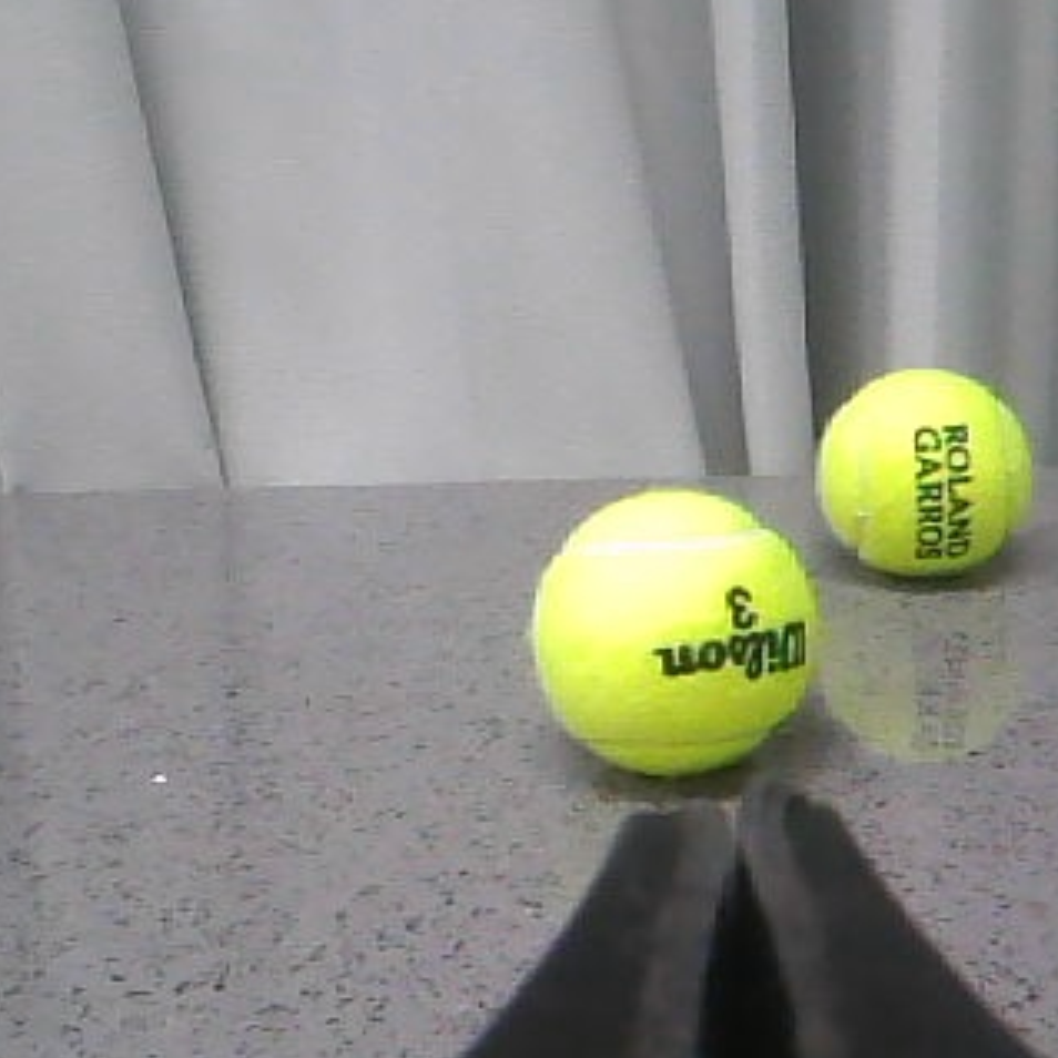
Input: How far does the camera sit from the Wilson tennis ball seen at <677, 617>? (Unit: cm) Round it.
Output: Close to 36 cm.
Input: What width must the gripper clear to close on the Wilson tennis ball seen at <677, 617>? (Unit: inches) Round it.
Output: It measures about 3 in.
